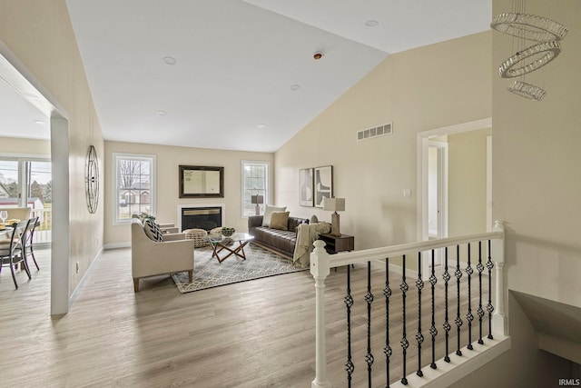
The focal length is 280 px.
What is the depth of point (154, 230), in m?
4.021
